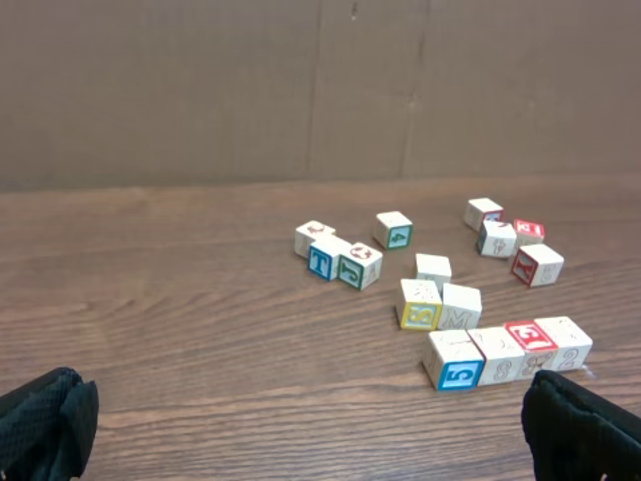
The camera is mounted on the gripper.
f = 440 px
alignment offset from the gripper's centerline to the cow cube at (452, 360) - Right: 11 cm, then down: 13 cm
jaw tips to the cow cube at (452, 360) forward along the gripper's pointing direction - 16 cm
